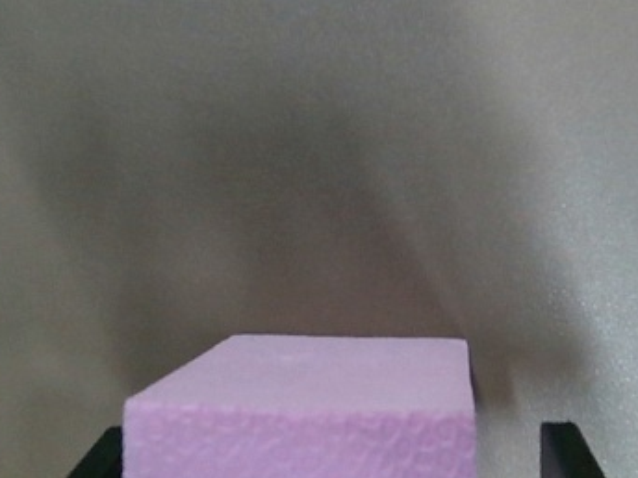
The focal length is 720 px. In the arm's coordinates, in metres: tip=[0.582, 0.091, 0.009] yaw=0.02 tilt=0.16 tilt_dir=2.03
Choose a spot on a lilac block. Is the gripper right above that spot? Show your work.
Lilac block: at (299, 469)
Going straight down, the gripper lands at: (344, 438)
Error right in the picture ≈ 0.000 m
Error up in the picture ≈ 0.015 m, after correcting for the viewing angle (in raw pixels, the point is below the landing spot)
Picture right, in the arm's axes = (cos(yaw), sin(yaw)) = (cos(0.02), sin(0.02)) = (1.000, 0.020)
Picture up, in the arm's axes = (-sin(yaw), cos(yaw)) = (-0.020, 1.000)
Move = error right · picture right + error up · picture up = 0.000 · (1.000, 0.020) + 0.015 · (-0.020, 1.000) = (0.000, 0.015) m
Goal = tip + move = (0.582, 0.091) + (0.000, 0.015) = (0.582, 0.106) m
Distance to move = √(0.000² + 0.015²) = 0.015 m
Lined up (within 0.02 m)? 0.015 < 0.02, so yes
